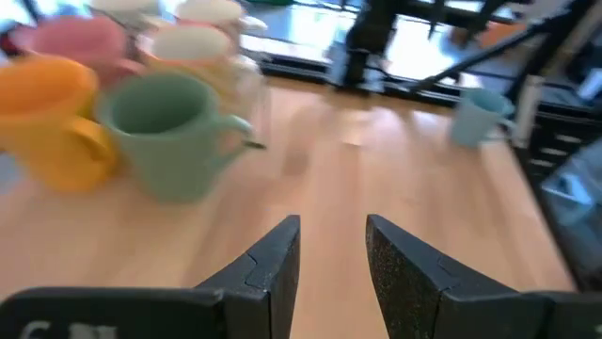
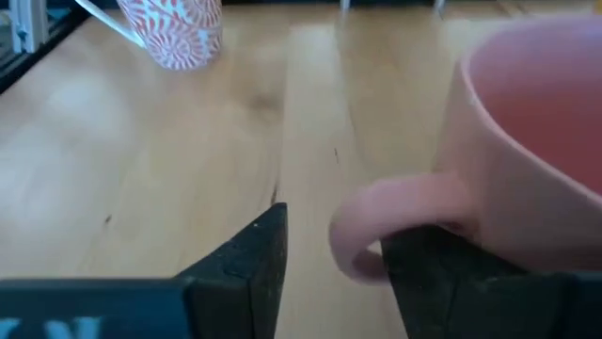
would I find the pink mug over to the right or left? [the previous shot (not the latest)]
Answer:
Left
